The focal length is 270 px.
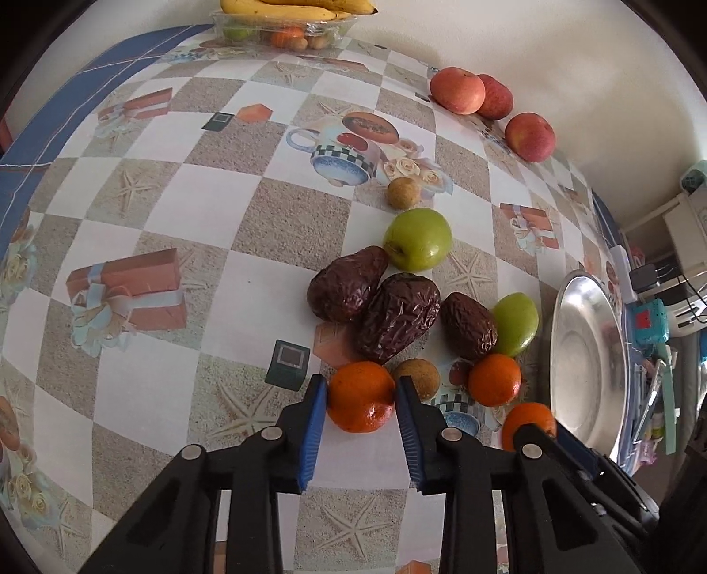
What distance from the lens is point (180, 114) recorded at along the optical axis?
5.85 inches

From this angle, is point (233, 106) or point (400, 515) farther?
point (233, 106)

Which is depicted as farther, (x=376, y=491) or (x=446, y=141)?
(x=446, y=141)

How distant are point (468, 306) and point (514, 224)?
143mm

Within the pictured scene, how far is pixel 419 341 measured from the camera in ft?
0.543

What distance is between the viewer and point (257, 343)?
0.441 ft

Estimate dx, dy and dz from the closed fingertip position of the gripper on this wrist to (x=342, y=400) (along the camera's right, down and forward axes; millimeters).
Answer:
(-6, 6, -14)

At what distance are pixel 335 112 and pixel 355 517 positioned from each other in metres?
0.304

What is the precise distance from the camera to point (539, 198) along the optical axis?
0.848 feet

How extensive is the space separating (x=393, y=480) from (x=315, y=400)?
8.5cm

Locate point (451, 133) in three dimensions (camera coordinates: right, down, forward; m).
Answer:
(0.101, -0.191, 0.234)

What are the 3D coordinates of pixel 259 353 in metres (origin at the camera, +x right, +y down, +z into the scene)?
(-0.051, 0.022, 0.133)

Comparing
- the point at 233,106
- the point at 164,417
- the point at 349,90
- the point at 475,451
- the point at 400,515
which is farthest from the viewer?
the point at 349,90

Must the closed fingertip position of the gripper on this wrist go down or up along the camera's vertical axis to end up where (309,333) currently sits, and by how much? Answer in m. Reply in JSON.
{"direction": "up", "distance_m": 0.023}

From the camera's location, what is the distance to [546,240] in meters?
0.243

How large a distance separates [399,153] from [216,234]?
161 mm

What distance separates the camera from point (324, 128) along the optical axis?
0.607 feet

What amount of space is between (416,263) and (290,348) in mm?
84

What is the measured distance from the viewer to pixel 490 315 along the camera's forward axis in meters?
0.155

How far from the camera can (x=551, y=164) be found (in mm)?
336

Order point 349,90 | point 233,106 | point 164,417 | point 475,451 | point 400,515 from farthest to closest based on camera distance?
point 349,90 > point 233,106 > point 400,515 > point 164,417 > point 475,451

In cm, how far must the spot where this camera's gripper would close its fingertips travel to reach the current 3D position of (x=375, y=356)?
1.6

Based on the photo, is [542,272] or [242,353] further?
[542,272]

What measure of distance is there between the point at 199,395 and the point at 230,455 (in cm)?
6.4

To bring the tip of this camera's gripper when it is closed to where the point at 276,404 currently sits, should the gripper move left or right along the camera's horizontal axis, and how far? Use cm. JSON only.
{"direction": "left", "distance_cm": 4.1}

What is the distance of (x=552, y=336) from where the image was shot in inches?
6.53

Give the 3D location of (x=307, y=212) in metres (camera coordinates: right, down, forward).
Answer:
(-0.032, -0.063, 0.163)
